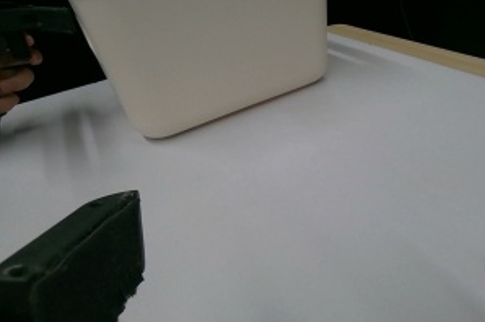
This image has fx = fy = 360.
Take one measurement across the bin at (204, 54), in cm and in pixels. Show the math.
Real size ≈ 24.4 cm
Opposite edges: (98, 59), (326, 59)
Apparent size = 326 − 98 = 228 px
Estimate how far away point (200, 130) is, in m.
0.39
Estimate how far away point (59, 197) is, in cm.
32.1
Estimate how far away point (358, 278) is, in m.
0.21
